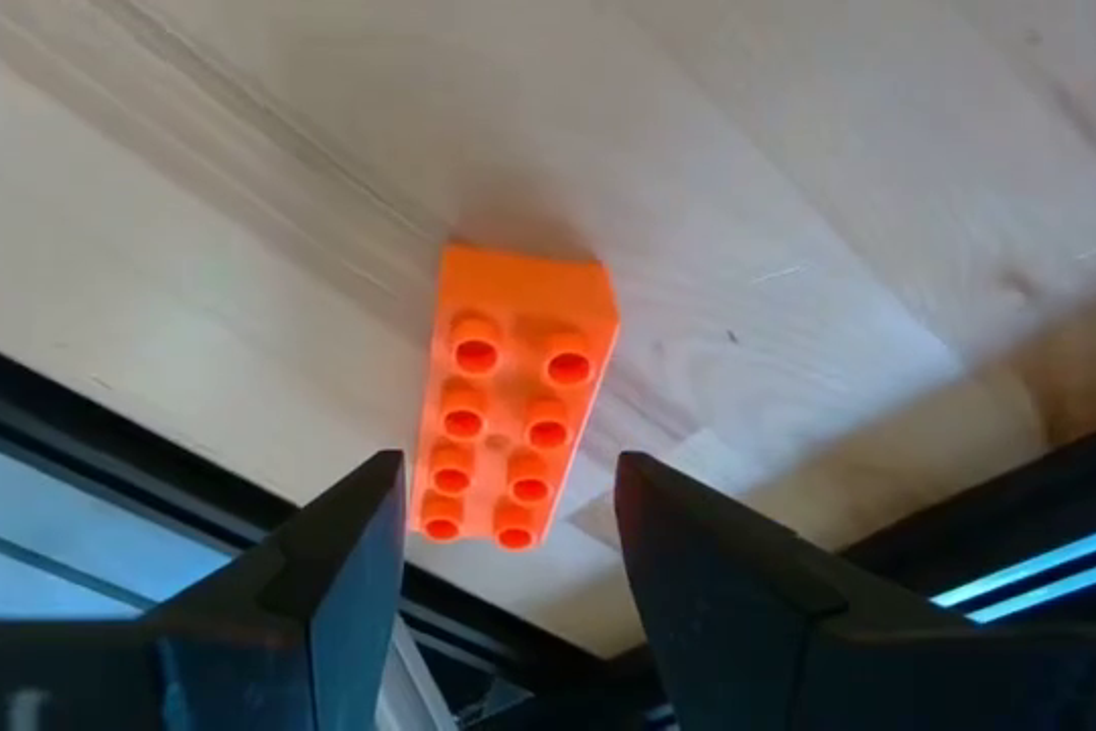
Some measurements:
In this image, is the orange block narrower than 1 centimetre? Return a boolean.
false
Estimate the distance between the camera and the orange block.
roughly 12.6 centimetres
